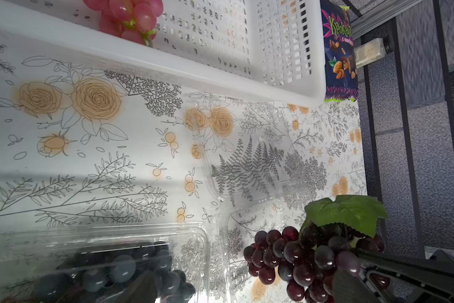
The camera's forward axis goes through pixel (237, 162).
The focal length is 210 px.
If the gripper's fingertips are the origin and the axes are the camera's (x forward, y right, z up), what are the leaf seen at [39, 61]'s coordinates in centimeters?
(8.6, -17.9, 13.5)
